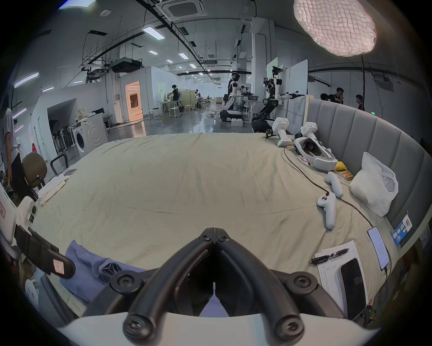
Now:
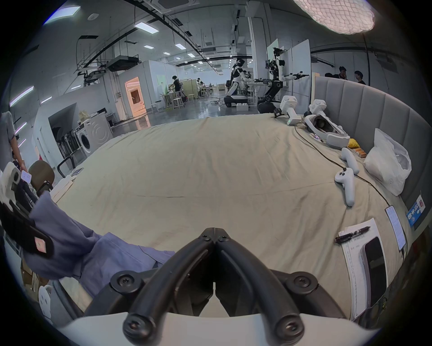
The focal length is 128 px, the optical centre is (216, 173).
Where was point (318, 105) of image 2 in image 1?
[309, 128]
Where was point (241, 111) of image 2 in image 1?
[235, 127]
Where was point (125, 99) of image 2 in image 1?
[124, 101]
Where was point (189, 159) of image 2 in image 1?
[180, 175]
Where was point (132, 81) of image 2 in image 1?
[133, 85]
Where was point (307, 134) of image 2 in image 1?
[295, 157]
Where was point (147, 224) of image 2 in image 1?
[137, 235]
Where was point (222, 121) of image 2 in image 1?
[215, 138]
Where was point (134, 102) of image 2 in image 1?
[132, 106]
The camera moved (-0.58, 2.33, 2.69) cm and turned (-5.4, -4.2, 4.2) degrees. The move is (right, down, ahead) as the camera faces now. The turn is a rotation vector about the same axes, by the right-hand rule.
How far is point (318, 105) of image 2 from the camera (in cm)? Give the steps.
In image 1: (309, 128)
Lens distortion: too large to triangulate
Depth ≈ 56.9 cm
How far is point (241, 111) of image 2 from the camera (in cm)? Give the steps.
In image 1: (235, 127)
Lens distortion: too large to triangulate
Depth ≈ 297.9 cm
